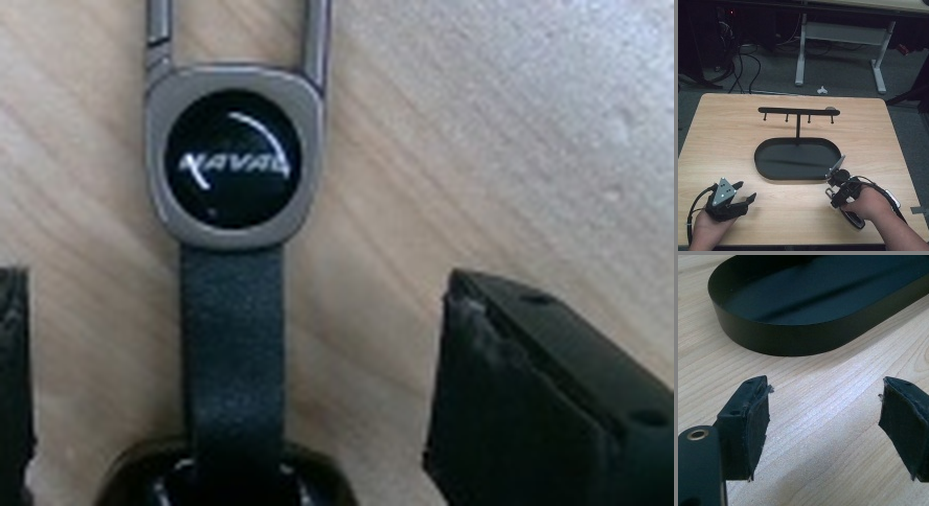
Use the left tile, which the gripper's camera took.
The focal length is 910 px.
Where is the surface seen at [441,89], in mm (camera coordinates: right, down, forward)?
(12, -20, 117)

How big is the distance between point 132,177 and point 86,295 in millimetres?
16

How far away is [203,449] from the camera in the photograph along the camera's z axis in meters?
0.10

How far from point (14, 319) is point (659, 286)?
83 mm

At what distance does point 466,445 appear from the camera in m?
0.09

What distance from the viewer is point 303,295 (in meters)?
0.12

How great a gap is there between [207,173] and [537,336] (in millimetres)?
41

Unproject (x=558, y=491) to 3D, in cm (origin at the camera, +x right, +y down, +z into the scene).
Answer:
(1.8, 2.0, 7.8)

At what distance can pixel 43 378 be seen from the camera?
0.11 m

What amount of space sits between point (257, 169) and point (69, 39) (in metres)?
0.03

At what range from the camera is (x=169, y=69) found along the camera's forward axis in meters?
0.11

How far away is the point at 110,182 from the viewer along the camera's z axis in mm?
111

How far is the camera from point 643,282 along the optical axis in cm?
12.6

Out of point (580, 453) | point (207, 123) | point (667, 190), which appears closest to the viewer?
point (580, 453)

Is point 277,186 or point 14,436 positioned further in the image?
point 277,186

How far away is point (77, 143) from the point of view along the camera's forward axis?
0.11 m

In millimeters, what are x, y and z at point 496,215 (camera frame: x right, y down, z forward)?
(19, -5, 121)

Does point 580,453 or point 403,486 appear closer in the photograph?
point 580,453

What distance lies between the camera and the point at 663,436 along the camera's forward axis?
0.238 ft

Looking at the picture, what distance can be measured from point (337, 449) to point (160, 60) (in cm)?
5.6

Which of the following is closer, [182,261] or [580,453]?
[580,453]

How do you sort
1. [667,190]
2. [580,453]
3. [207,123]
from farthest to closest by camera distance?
[667,190] → [207,123] → [580,453]

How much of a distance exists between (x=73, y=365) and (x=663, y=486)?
2.81 inches
